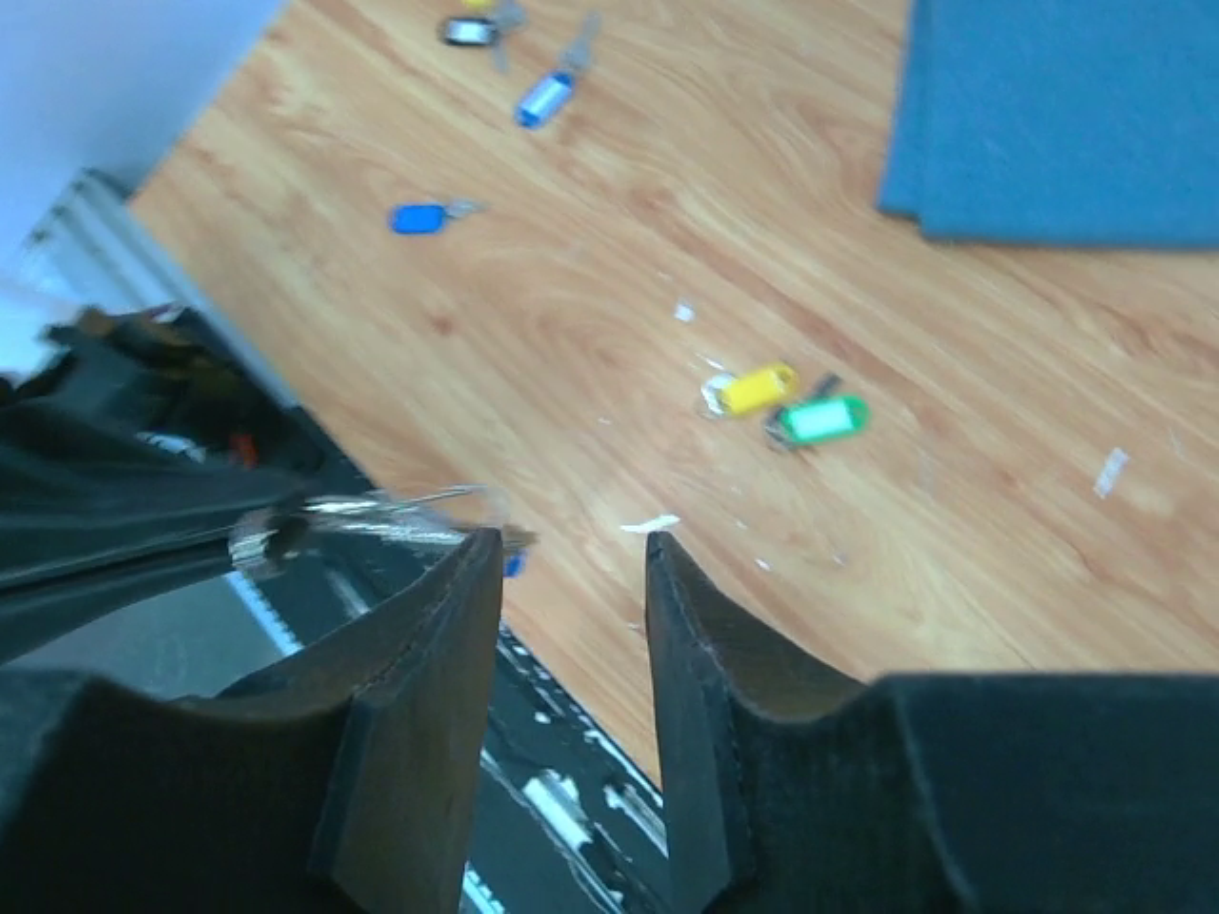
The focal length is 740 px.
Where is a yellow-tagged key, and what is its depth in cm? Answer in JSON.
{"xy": [768, 385], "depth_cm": 44.6}
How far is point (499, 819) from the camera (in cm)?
45.1
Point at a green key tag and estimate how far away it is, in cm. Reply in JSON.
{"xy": [840, 417], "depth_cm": 42.8}
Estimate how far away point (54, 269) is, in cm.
67.4
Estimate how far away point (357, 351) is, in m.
0.55
